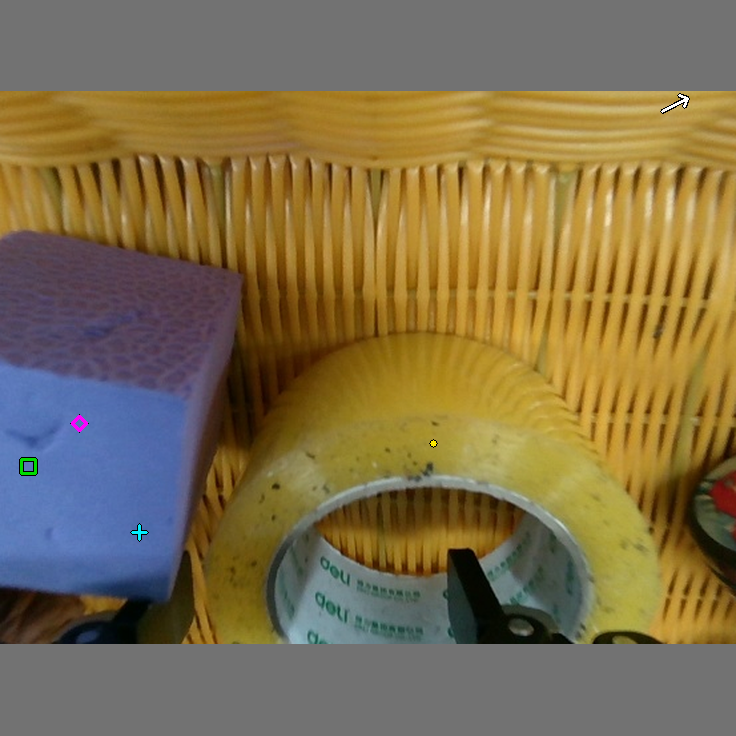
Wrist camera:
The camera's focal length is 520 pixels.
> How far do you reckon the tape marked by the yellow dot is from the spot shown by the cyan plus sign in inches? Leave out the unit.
2.4
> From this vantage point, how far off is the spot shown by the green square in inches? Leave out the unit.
3.7
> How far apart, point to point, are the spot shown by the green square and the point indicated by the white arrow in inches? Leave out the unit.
5.3
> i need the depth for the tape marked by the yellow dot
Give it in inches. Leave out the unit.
4.2
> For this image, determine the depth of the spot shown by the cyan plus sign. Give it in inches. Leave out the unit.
3.9
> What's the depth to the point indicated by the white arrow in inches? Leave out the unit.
3.6
